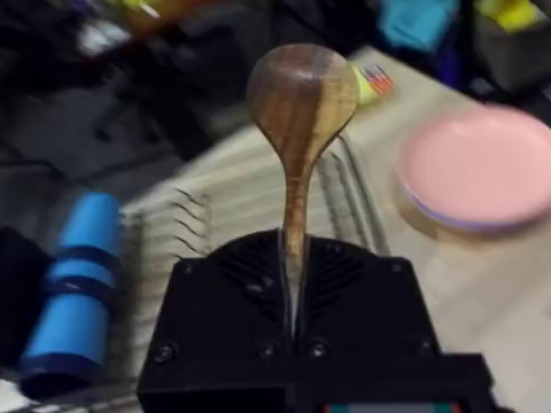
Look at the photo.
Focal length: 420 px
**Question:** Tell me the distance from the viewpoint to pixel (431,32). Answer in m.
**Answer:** 1.75 m

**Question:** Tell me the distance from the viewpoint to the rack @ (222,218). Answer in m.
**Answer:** 0.58 m

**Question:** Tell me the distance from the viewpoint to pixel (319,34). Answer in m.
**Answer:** 2.65 m

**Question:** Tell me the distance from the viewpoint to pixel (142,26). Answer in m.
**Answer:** 1.41 m

